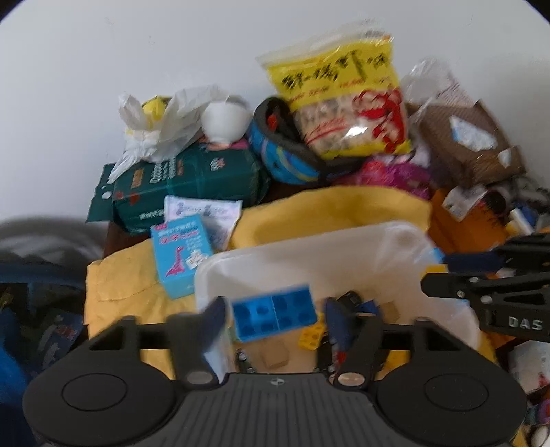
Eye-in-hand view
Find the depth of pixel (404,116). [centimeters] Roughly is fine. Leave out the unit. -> 40
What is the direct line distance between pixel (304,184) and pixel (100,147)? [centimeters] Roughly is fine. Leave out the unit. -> 47
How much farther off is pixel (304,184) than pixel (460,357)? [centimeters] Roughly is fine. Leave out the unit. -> 42
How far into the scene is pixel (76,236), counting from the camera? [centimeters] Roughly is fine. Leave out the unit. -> 62
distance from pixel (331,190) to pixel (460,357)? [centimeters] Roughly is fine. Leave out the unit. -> 40
